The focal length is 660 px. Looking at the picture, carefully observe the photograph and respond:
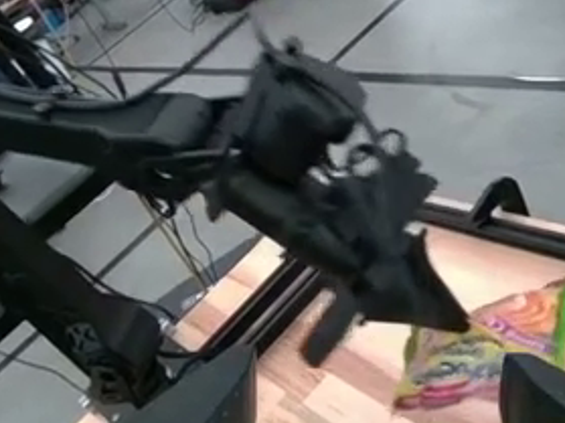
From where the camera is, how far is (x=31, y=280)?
0.626 metres

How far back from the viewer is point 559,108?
92.51 inches

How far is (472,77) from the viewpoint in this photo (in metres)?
2.808

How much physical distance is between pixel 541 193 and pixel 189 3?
4564 mm

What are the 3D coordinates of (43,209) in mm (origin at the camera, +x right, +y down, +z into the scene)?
(-392, -1, 1114)

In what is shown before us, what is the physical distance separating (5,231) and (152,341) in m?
0.188

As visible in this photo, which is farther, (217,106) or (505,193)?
(505,193)

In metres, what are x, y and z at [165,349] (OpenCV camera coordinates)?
(-0.146, 0.173, 0.823)

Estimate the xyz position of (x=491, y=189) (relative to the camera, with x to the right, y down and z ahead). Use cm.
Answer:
(23.7, -2.5, 73.8)

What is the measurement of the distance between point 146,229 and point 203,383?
10.319 feet

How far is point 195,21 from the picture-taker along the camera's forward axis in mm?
5505

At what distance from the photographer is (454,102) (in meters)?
2.730

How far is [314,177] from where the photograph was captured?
45.5 centimetres

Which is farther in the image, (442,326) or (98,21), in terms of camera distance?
(98,21)

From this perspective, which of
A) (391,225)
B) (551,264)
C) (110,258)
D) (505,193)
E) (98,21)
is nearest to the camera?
(391,225)

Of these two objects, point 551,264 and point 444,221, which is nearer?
point 551,264

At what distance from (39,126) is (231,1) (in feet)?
16.369

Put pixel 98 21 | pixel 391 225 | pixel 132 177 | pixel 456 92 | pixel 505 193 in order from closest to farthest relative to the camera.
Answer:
pixel 391 225
pixel 132 177
pixel 505 193
pixel 456 92
pixel 98 21

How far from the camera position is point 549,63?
2.600m

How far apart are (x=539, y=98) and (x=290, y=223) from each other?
7.432 ft

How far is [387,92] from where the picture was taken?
10.184ft

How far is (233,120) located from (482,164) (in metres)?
2.010

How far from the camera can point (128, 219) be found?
3352mm
